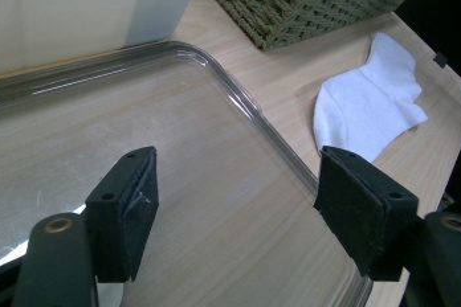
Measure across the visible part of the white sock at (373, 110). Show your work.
Actual span ≈ 8.2 cm
Edges: (339, 74), (396, 135)
Span in pixels = √((396 − 339)² + (135 − 74)²) = 83 px
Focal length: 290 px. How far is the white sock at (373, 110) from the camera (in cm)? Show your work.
Distance from the camera = focal length × actual span ÷ span in pixels = 290 × 8.2 ÷ 83 = 28.7 cm
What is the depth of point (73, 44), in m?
0.152
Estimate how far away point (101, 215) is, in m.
0.067
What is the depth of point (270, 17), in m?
0.233
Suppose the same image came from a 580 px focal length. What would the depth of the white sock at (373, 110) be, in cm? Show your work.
Distance from the camera = focal length × actual span ÷ span in pixels = 580 × 8.2 ÷ 83 = 57.3 cm
